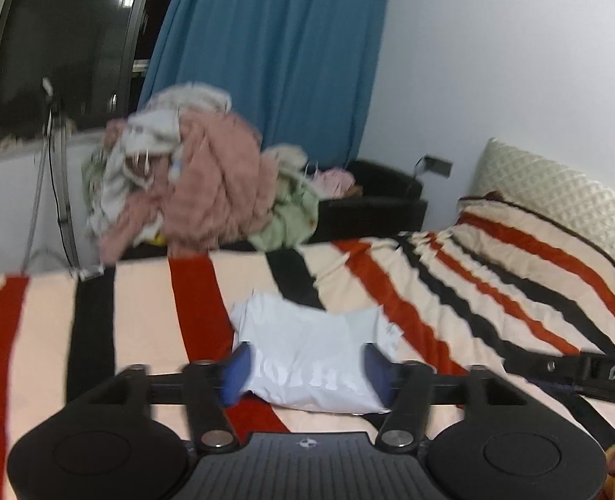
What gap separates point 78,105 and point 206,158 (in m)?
0.970

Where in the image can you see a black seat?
[379,198]

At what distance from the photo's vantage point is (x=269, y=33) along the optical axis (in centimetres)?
141.7

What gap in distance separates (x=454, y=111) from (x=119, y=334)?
1737 millimetres

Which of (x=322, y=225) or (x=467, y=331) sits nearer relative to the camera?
(x=467, y=331)

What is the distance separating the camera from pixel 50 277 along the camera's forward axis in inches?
17.98

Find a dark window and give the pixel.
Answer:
[58, 57]

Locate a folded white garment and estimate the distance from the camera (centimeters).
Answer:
(311,354), 43.4 centimeters

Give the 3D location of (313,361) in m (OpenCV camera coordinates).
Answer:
(0.009, 0.158, 0.420)

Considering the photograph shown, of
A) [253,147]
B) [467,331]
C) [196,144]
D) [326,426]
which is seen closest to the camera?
[326,426]

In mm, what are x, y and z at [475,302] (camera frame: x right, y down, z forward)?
(440, 130, 713)

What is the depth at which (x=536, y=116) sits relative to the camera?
102.4 centimetres

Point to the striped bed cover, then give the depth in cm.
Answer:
(449, 284), 77.0 cm

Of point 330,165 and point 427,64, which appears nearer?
point 427,64

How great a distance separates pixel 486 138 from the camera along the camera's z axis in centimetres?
128.9

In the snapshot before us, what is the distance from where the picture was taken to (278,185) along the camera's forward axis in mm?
1336

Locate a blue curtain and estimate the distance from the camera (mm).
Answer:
(272, 70), 1536 mm

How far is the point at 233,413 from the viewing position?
0.342 metres

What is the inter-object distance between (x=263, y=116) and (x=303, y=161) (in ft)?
1.195

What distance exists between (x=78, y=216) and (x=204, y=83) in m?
0.933

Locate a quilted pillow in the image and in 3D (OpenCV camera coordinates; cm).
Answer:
(552,194), at (102.4, -26.1, 97.0)

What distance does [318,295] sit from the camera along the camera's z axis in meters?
0.623

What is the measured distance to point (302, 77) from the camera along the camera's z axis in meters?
1.645
